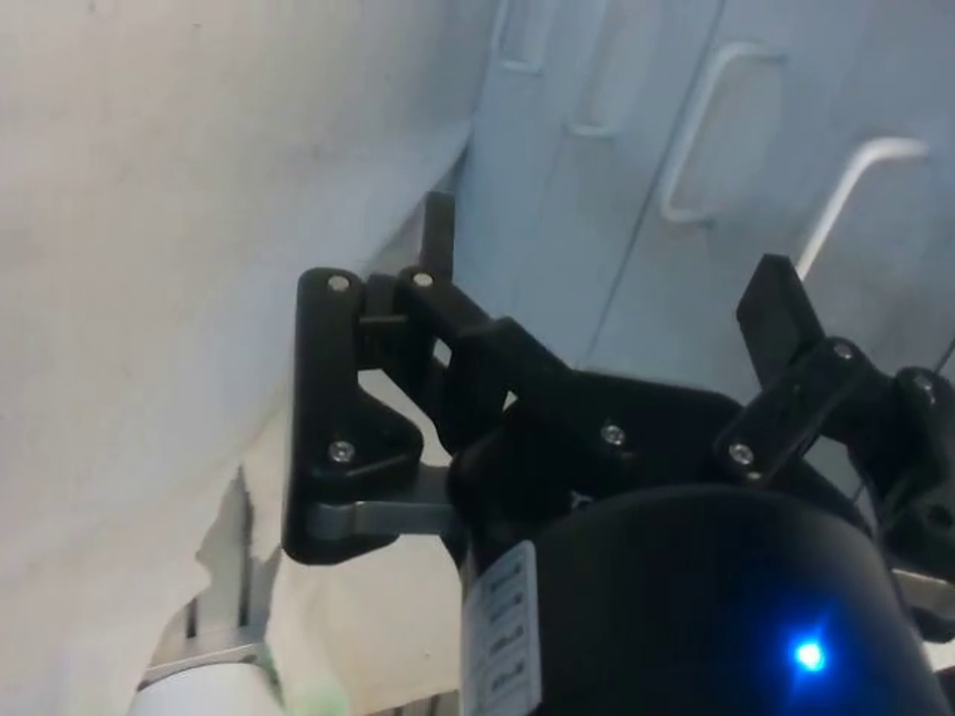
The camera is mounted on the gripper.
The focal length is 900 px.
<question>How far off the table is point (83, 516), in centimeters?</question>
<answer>Its height is 0.0 centimetres.</answer>
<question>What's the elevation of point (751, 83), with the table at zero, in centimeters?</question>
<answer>Its height is 21.5 centimetres.</answer>
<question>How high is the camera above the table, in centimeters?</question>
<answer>The camera is at 45.5 centimetres.</answer>
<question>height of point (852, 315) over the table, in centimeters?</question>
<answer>Its height is 29.4 centimetres.</answer>
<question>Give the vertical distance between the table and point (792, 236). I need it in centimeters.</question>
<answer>Its height is 25.7 centimetres.</answer>
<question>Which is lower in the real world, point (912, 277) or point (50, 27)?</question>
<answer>Point (50, 27) is lower.</answer>
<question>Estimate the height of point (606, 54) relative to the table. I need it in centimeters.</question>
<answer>Its height is 13.0 centimetres.</answer>
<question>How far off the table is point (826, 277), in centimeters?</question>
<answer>Its height is 27.9 centimetres.</answer>
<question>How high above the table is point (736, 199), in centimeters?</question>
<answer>Its height is 22.6 centimetres.</answer>
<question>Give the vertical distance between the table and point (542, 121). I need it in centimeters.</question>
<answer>It's 7.8 centimetres up.</answer>
